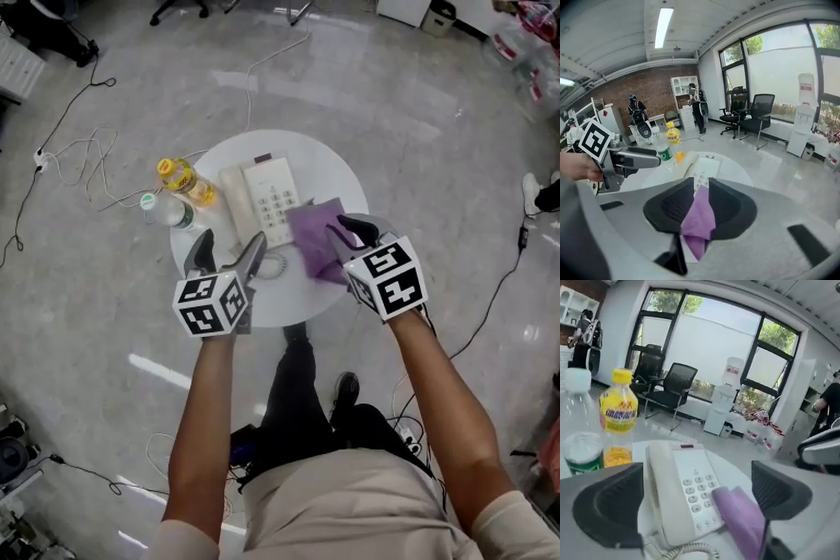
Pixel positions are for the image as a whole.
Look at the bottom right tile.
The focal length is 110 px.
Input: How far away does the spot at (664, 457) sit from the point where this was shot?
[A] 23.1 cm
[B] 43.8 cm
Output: A
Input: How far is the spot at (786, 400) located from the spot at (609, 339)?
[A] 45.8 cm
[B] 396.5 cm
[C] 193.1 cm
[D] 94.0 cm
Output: B
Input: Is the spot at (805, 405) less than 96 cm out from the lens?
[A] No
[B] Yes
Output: A
